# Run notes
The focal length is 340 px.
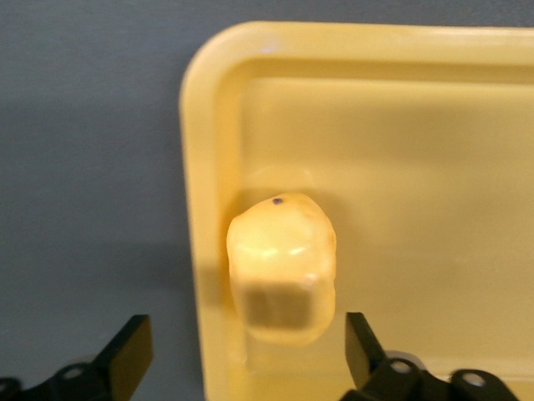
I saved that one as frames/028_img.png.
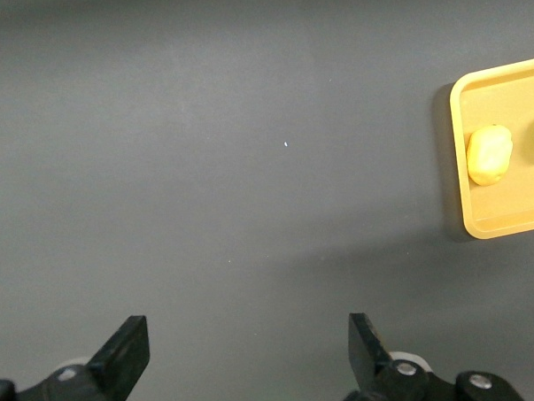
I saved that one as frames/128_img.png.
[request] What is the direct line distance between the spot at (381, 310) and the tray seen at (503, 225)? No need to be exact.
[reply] about 24 centimeters
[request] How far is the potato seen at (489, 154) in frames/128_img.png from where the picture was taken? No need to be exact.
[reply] about 50 centimeters
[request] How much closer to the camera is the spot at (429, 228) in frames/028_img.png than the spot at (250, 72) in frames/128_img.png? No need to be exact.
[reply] 34 centimeters
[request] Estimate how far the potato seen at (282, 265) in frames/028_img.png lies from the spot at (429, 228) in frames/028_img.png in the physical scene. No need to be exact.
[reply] about 10 centimeters
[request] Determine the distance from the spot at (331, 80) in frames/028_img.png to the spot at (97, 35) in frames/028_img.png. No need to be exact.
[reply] about 12 centimeters
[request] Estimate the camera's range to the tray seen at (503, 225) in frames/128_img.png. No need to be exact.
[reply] about 54 centimeters
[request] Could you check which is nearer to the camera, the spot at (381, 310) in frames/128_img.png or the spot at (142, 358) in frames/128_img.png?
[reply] the spot at (142, 358) in frames/128_img.png
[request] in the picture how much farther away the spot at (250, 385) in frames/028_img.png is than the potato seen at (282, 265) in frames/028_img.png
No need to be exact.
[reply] about 8 centimeters
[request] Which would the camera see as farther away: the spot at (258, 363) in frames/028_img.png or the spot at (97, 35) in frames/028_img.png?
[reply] the spot at (258, 363) in frames/028_img.png
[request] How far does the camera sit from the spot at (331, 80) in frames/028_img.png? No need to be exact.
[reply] about 17 centimeters
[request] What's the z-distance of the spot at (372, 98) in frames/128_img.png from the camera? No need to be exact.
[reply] about 54 centimeters
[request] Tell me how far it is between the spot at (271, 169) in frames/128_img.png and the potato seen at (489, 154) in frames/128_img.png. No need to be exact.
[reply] about 33 centimeters
